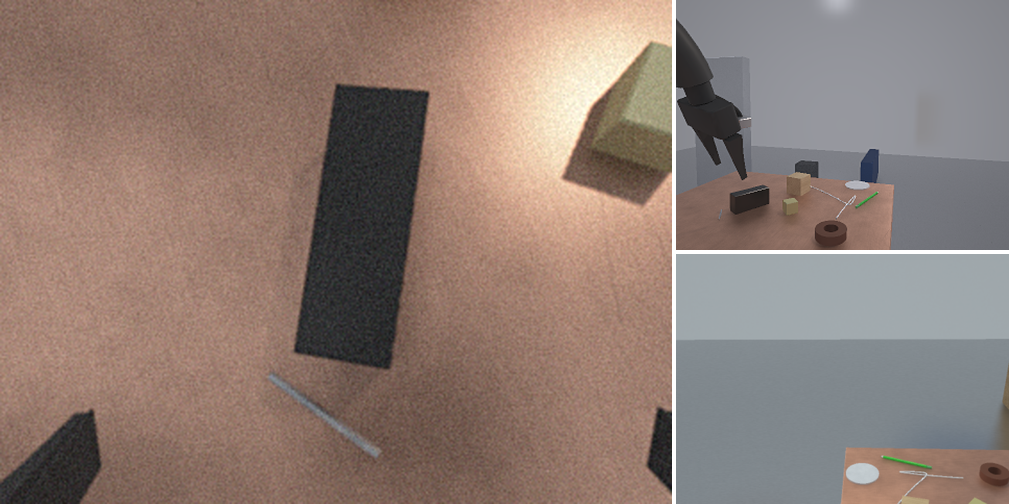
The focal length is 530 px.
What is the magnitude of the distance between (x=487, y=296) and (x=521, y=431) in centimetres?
5.4

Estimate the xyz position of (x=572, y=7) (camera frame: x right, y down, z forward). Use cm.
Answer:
(9.8, -10.1, 22.9)

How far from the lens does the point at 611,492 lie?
204 millimetres

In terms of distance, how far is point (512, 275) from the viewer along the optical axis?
0.218m

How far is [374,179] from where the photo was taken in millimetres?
181

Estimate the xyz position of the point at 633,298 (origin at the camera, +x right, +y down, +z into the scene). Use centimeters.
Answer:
(11.4, 1.8, 21.2)

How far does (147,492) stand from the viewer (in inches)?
8.84

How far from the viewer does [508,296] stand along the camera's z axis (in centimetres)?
21.7

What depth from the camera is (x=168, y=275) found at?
236 millimetres

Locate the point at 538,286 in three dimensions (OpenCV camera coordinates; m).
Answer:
(0.081, 0.014, 0.216)

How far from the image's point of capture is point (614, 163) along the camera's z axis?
21.9cm

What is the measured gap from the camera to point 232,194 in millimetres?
237

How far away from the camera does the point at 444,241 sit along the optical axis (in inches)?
8.78
